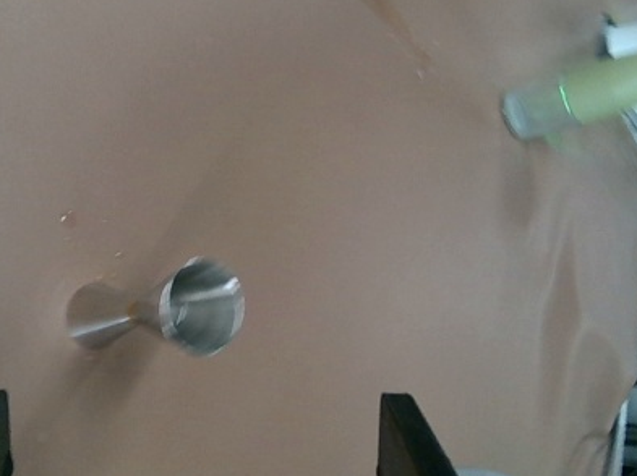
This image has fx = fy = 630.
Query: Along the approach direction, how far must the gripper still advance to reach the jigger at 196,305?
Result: 16.1 centimeters.
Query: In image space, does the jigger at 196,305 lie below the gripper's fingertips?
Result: No.
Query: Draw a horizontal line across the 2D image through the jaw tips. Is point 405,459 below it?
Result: Yes.
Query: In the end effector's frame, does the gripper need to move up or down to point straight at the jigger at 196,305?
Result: Down.
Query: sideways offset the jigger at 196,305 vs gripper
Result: 1.1 centimeters to the left.
